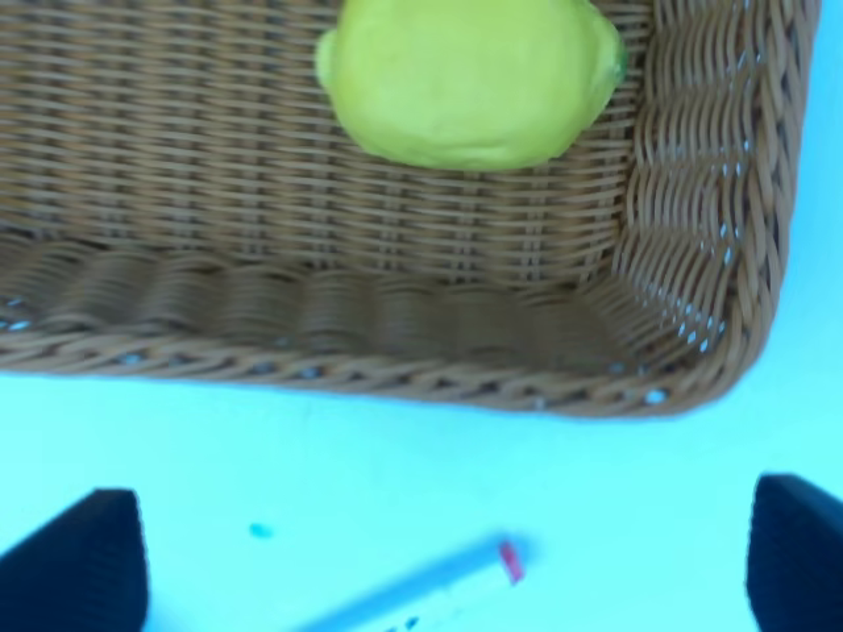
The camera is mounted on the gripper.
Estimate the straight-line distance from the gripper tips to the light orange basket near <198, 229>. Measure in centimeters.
Roughly 19.7 cm.
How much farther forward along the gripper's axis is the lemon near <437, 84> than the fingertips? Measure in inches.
Roughly 5.3 in.
